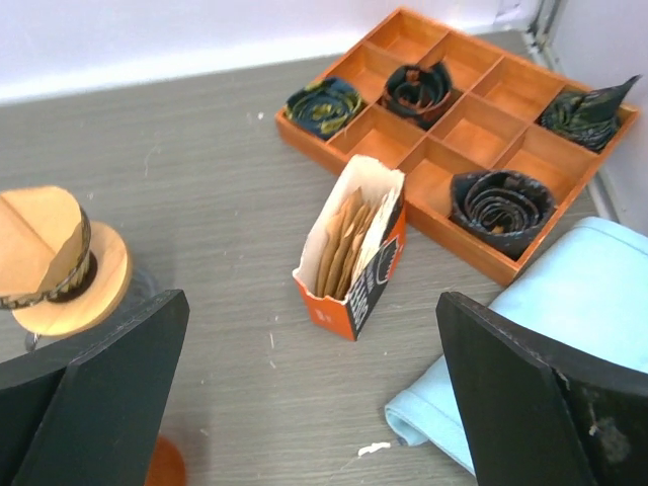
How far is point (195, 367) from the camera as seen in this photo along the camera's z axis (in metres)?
0.47

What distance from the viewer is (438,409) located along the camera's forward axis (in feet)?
1.23

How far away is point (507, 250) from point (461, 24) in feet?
1.37

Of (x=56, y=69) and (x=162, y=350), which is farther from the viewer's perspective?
(x=56, y=69)

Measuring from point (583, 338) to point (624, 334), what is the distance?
32 millimetres

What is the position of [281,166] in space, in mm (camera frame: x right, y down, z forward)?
(-56, -102, 585)

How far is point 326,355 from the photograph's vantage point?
0.46 metres

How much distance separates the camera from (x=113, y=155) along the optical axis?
0.63 metres

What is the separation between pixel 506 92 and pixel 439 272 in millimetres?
277

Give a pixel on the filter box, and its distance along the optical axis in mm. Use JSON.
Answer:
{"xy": [371, 272], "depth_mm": 404}

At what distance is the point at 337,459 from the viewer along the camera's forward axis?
0.41 meters

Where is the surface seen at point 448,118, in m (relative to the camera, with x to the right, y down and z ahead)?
(0.152, -0.152, 0.539)

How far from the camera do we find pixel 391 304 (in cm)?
48.1

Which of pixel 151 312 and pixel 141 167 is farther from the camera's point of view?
pixel 141 167

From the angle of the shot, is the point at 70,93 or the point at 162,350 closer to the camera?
the point at 162,350

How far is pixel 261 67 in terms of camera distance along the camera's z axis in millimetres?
680

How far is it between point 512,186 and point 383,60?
0.26m

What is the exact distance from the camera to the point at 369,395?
0.44m
